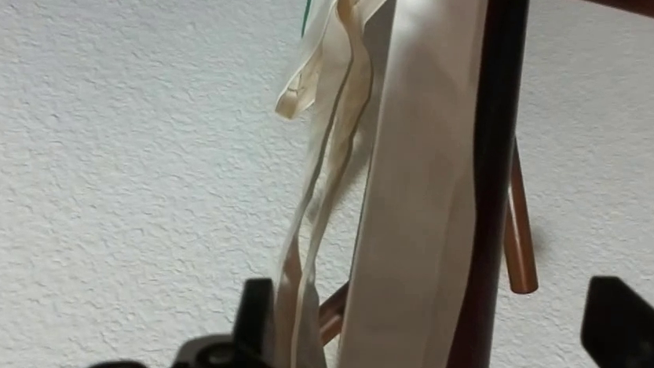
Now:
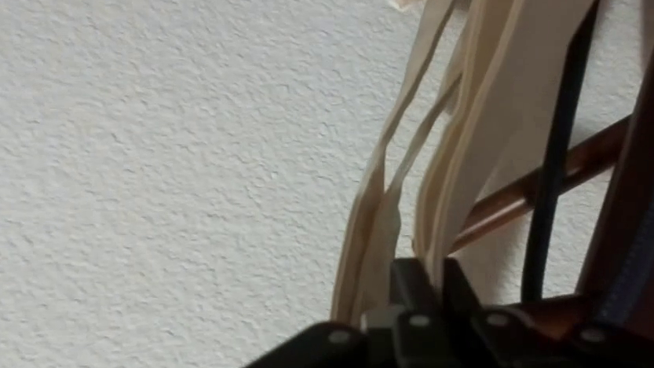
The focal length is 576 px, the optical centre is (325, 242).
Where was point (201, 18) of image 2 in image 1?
[52, 178]
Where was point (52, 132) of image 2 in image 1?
out of view
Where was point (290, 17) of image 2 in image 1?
[142, 169]
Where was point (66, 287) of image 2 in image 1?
out of view
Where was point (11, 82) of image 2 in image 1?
out of view
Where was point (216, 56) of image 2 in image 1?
[68, 211]
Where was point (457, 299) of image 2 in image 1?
on the gripper
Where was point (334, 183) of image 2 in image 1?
[194, 318]
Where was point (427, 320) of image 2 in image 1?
on the gripper
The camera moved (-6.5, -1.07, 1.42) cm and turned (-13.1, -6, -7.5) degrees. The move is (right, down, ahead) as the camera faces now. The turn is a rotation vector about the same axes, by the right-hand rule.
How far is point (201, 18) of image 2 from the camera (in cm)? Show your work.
Match in image 1: (52, 178)
Lens distortion: small
Corrected for the turn = (52, 178) rotated by (13.1, 6, 7.5) degrees = (128, 12)
Shift in x = 128 − 201 = -73 px
Pixels from centre = 128 − 325 = -197 px
Depth = (focal length × move right − pixels from centre × move ahead) ÷ shift = (576 × (-6.5) − (-197) × 1.42) ÷ (-73) = (-3744 − (-279.74)) ÷ (-73) = -3464.26 ÷ (-73) = 47.5 cm
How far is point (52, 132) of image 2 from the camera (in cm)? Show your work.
Match in image 1: out of view, so can't triangulate
Estimated depth ≈ 44.1 cm
